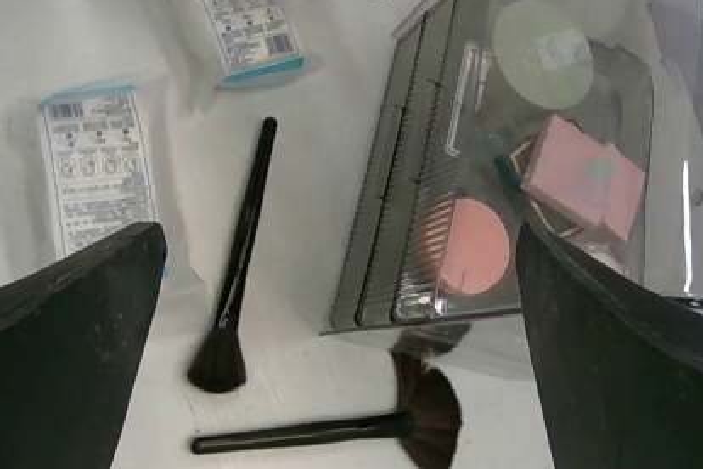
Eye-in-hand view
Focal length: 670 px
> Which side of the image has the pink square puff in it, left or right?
Right
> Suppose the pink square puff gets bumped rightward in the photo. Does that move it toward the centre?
No
